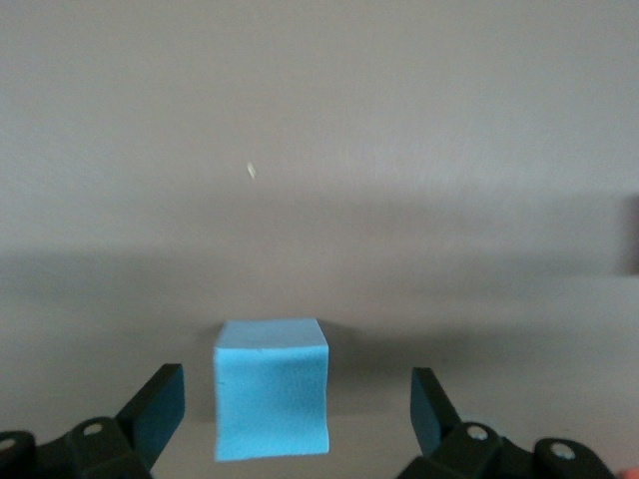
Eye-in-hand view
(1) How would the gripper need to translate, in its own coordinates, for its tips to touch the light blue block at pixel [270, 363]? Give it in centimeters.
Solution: Left: 1.6 cm, then up: 0.1 cm, then forward: 2.7 cm.
